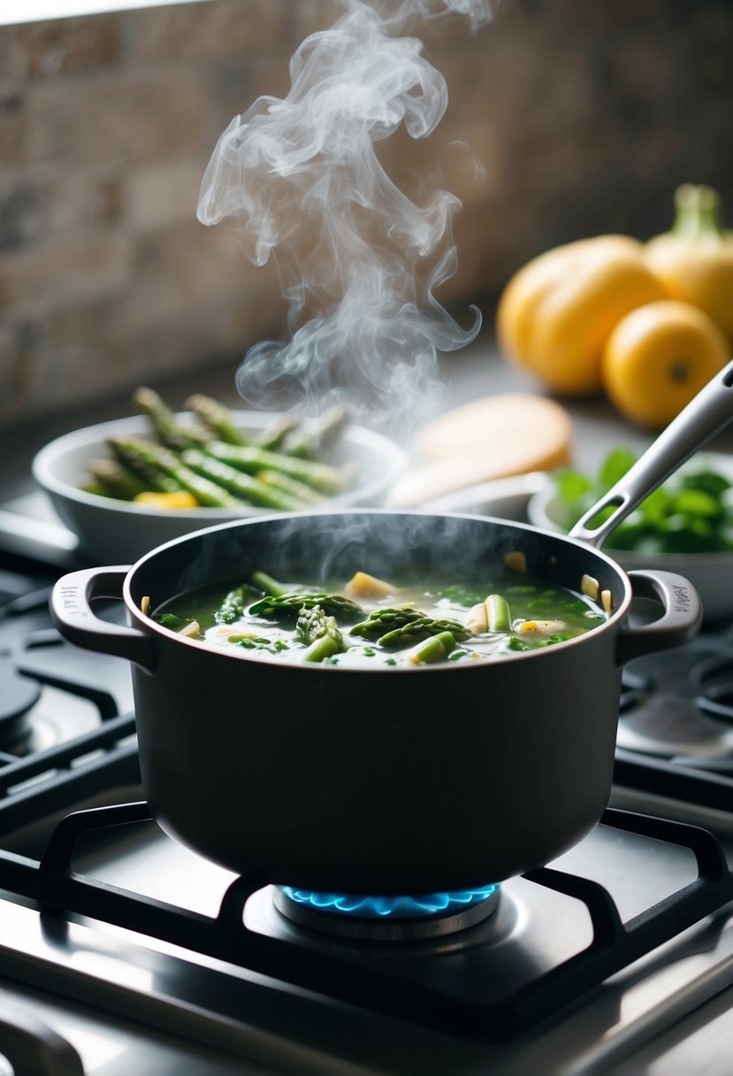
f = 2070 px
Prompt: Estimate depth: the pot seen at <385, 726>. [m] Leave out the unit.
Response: 0.91

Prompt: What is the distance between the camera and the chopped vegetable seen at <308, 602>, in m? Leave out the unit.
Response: 1.05

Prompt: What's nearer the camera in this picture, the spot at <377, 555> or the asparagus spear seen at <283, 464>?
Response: spot at <377, 555>

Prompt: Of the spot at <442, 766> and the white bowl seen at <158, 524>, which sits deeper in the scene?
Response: white bowl seen at <158, 524>

